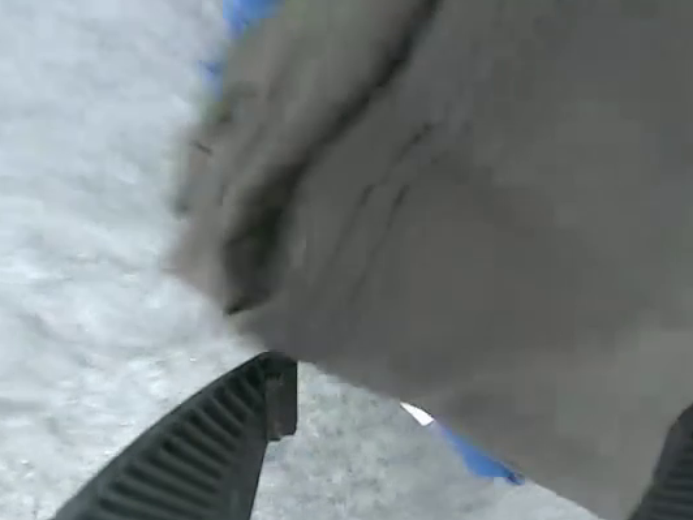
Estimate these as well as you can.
Q: Find the depth of the grey shirt seen at (523, 190).
A: 115 mm
Q: Find the depth of pixel (232, 254).
A: 118 mm
Q: Find the depth of pixel (520, 42).
A: 97 mm
Q: Find the depth of pixel (33, 323).
A: 189 mm
Q: Find the depth of pixel (563, 97).
A: 105 mm
Q: Find the depth of pixel (302, 65).
A: 97 mm
